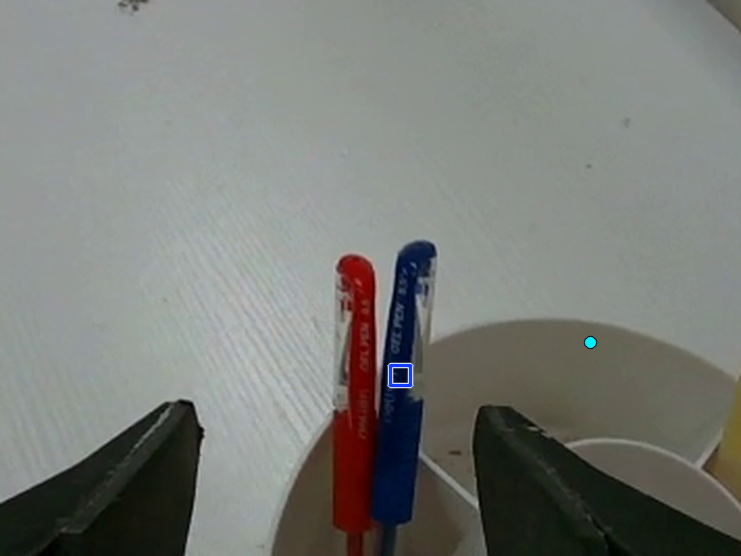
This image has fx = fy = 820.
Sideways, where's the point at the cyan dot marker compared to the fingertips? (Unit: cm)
Right: 6.8 cm.

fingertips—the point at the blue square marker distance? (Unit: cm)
Roughly 3.9 cm.

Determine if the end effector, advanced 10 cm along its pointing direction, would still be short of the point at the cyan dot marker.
Nope.

